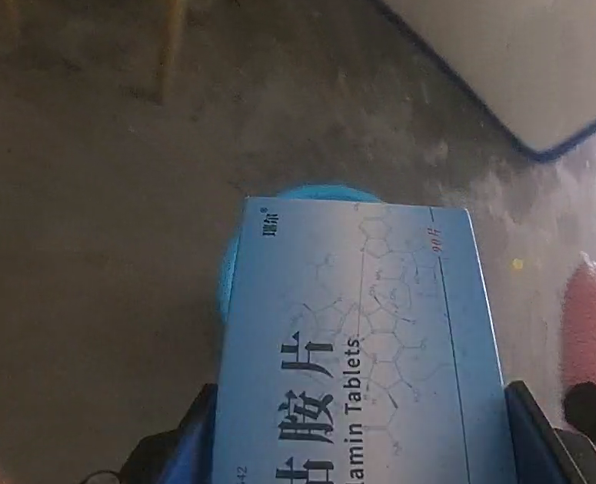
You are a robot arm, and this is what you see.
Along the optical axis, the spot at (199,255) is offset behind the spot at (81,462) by 157 millimetres.
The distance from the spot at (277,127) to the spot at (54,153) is 377 millimetres.
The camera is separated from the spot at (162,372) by 600 millimetres.
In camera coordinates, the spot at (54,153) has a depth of 670 millimetres.
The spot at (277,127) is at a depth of 800 millimetres.
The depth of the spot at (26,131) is 669 millimetres.
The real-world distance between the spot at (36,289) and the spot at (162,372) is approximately 216 millimetres.
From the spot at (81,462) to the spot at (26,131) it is 508 millimetres.
